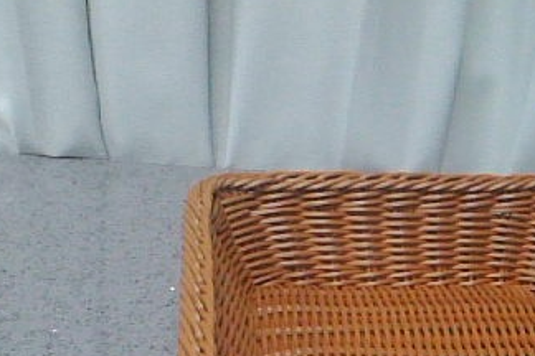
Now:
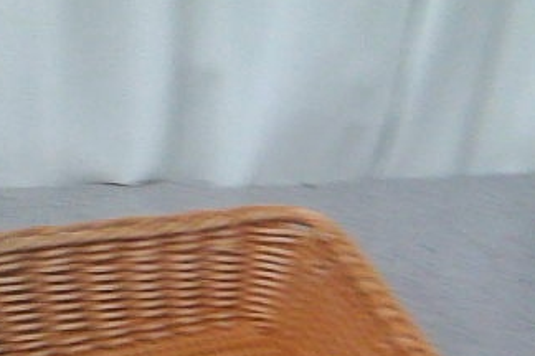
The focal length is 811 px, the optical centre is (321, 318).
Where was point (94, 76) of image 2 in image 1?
[390, 74]
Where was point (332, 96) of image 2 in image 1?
out of view
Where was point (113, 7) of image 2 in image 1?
[417, 12]
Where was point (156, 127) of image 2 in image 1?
[434, 126]
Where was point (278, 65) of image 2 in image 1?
out of view
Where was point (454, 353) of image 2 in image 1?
out of view
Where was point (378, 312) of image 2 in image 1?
out of view
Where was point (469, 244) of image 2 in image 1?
out of view
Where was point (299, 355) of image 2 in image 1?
out of view
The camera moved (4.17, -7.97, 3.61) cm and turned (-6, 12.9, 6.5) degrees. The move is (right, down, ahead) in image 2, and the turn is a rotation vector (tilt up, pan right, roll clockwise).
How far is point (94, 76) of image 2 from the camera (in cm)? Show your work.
In image 1: (390, 74)
Lens distortion: small
With the camera's turn undone = (390, 74) rotated by (6, -12.9, -6.5) degrees = (171, -21)
Parallax in y = -21 - 76 = -97 px
Pixels from centre = -21 - 318 = -339 px
Depth = (focal length * move down - pixels from centre * move ahead) / parallax = (811 * (-7.97) - (-339) * 3.61) / (-97) = (-6463.67 - (-1223.79)) / (-97) = -5239.88 / (-97) = 54.0 cm
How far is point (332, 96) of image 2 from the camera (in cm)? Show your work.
In image 1: out of view, so can't triangulate
Depth by eye ~ 57.9 cm
